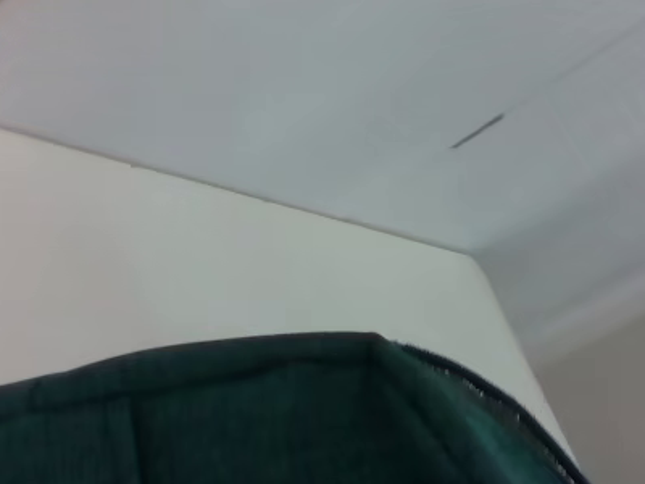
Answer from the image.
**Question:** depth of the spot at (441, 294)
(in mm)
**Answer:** approximately 812 millimetres

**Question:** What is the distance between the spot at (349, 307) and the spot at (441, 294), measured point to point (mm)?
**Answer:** approximately 170 millimetres

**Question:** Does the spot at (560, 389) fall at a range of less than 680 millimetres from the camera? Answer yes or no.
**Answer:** no

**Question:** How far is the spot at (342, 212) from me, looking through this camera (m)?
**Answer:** approximately 0.709 metres

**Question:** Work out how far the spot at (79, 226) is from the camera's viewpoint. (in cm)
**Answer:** approximately 47.4 centimetres

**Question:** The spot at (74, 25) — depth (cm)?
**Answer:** approximately 42.4 centimetres

